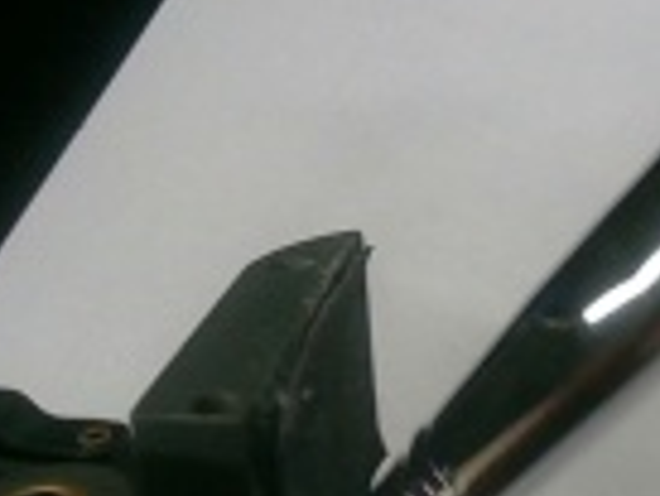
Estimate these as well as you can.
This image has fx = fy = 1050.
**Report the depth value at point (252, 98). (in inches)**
Estimated at 16.3 inches.

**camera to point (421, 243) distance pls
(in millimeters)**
304 millimeters or so.

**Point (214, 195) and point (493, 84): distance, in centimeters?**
I get 12.1 centimeters.

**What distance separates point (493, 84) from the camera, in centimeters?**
Around 31.9 centimeters.

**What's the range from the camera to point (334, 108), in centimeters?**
Somewhere near 37.2 centimeters.

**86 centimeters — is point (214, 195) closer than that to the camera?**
yes

